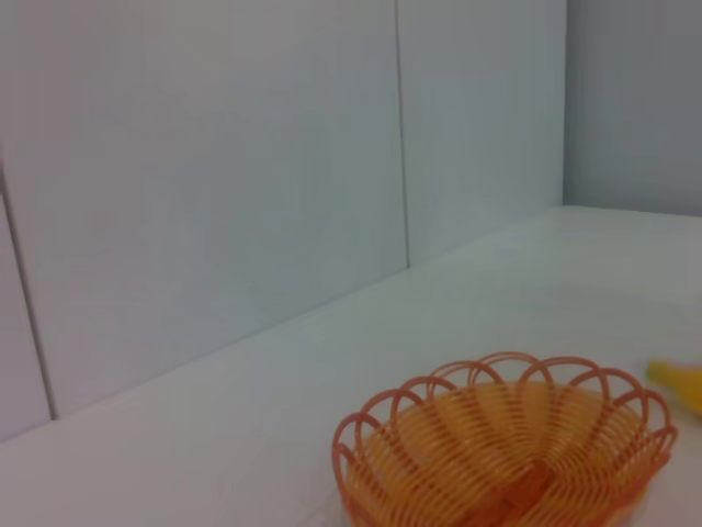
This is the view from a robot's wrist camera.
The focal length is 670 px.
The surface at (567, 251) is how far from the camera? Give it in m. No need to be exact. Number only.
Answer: 0.72
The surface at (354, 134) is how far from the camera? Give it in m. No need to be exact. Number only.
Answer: 0.61
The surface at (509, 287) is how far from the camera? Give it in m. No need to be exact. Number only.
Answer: 0.63
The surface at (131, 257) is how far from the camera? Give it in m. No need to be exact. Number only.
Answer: 0.46
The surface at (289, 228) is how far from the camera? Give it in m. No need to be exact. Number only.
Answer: 0.57
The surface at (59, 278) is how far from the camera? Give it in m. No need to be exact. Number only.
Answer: 0.43
